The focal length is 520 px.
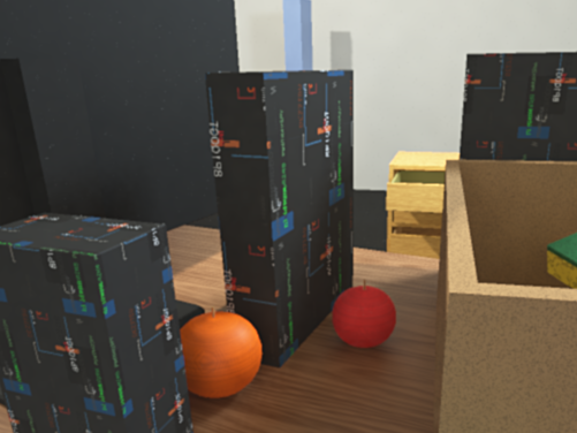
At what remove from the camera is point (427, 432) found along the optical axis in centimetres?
38.5

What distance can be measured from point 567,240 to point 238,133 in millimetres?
330

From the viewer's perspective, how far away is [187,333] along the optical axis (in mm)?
432

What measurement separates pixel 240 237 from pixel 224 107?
112 mm

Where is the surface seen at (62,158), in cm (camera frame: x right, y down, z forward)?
(-20.1, -5.1, 48.9)

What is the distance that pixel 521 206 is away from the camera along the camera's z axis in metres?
0.563

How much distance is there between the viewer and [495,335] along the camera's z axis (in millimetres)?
234

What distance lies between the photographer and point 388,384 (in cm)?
45.1

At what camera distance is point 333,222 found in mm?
578

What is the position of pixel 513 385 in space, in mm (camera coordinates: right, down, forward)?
(110, 82, 238)

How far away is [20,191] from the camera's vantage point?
48.6cm

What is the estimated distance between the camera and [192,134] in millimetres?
666

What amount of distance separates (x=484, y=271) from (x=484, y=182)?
10.7 centimetres

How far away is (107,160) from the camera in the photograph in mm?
562

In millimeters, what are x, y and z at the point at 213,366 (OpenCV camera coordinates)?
(-60, 122, 414)
